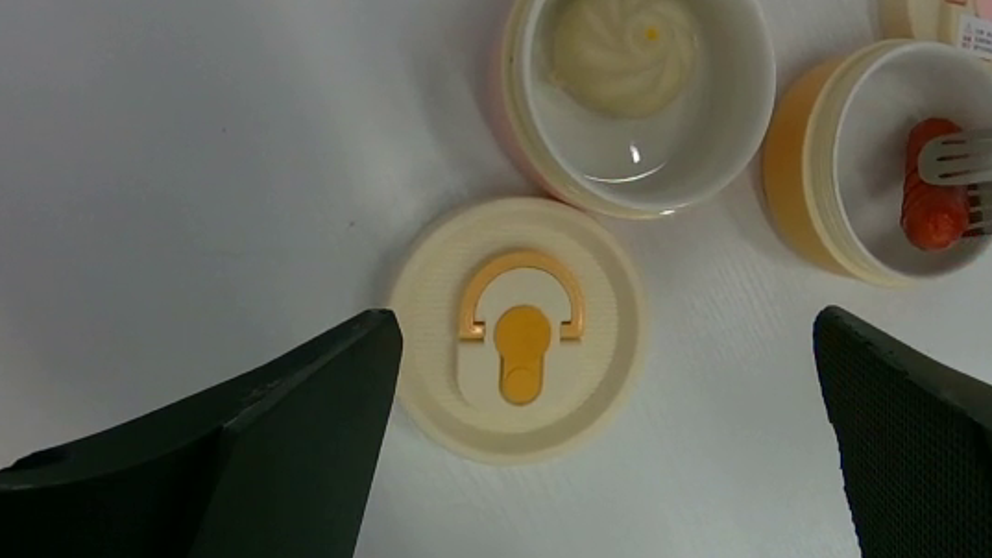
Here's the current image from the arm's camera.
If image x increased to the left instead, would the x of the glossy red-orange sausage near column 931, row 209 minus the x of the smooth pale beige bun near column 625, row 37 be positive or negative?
negative
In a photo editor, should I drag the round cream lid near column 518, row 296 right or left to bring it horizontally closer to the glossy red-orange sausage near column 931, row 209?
right
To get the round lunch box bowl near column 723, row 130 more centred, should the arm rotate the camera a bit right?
yes
